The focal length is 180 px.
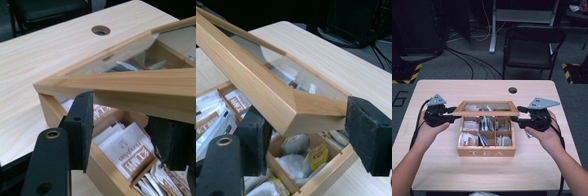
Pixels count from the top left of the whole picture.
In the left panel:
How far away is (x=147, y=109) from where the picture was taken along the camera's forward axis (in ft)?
0.289

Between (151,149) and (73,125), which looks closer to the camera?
(73,125)

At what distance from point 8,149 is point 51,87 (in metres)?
0.126

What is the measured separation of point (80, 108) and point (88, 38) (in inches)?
14.81

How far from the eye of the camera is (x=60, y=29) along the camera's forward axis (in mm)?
452

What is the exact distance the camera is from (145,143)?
216 millimetres

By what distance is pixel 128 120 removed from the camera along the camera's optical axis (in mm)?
235

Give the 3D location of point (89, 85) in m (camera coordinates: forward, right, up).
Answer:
(0.138, -0.006, 0.010)

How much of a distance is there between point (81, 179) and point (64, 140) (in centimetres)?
18.6

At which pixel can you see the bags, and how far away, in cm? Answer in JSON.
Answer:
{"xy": [126, 150], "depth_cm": 20.5}

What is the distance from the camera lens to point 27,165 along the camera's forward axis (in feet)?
0.229

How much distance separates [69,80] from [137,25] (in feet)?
1.270

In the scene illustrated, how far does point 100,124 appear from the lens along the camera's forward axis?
0.696ft

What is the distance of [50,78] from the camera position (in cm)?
21.7

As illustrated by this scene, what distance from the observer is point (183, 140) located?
78 mm

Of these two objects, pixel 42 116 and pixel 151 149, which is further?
pixel 42 116

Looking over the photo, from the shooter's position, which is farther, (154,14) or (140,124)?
(154,14)

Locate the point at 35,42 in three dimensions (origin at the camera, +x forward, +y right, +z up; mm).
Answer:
(409, -141, 125)
